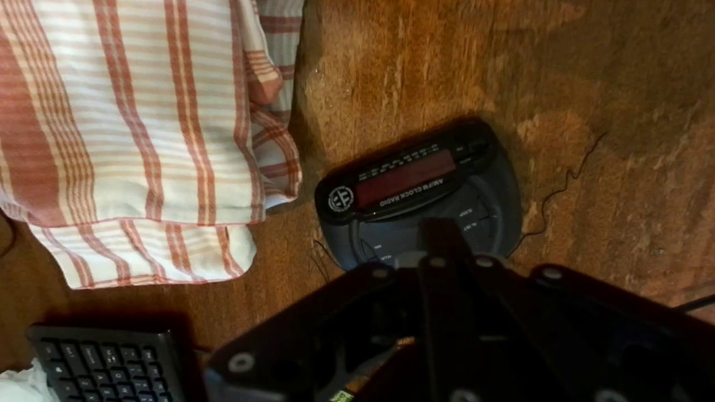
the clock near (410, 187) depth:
27 centimetres.
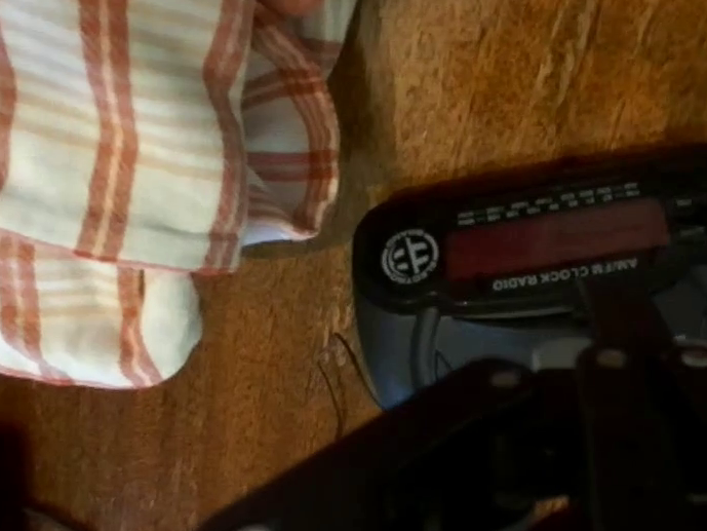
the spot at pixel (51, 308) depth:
20 centimetres.
